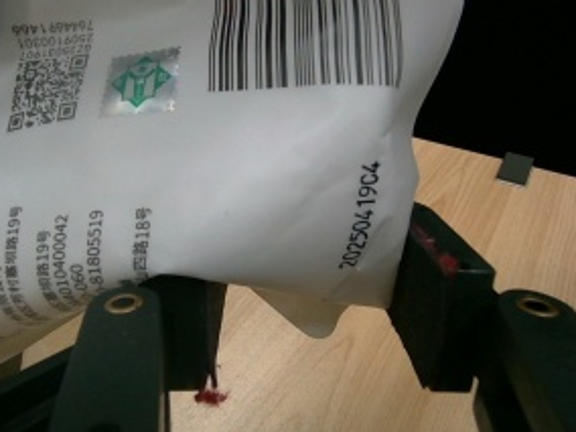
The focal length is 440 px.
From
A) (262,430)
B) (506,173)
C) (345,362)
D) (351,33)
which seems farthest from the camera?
(506,173)

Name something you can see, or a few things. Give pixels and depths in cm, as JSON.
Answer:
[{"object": "bag", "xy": [236, 167], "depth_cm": 6.4}]

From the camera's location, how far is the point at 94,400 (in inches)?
1.89

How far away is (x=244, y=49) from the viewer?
6.6cm

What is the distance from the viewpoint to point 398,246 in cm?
7.9

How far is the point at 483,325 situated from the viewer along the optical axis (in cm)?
7.3

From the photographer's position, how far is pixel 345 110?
63mm

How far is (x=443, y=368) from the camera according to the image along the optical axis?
75mm

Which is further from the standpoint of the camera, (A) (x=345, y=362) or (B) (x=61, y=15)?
(A) (x=345, y=362)

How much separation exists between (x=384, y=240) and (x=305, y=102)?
2.7cm

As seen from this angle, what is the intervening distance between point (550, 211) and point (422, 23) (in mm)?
295

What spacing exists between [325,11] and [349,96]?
0.043 feet

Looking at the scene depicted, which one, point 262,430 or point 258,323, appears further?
point 258,323

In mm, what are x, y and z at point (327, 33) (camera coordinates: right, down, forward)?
(6, -26, 64)

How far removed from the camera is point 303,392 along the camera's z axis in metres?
0.20

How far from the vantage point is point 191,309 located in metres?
0.07

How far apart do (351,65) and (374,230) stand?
0.03m

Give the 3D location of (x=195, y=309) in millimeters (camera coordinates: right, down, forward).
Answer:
(-15, 15, 72)
